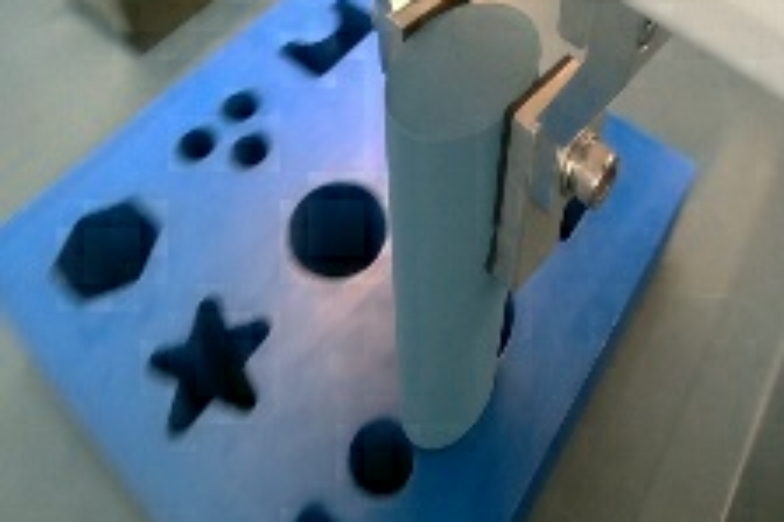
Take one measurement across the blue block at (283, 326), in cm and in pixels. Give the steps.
Actual size ≈ 23.2 cm
Edges: (51, 194), (544, 475)
Apparent size = √((544 − 51)² + (475 − 194)²) = 567 px
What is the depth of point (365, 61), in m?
0.28
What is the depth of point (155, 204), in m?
0.24
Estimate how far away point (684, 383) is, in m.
0.26
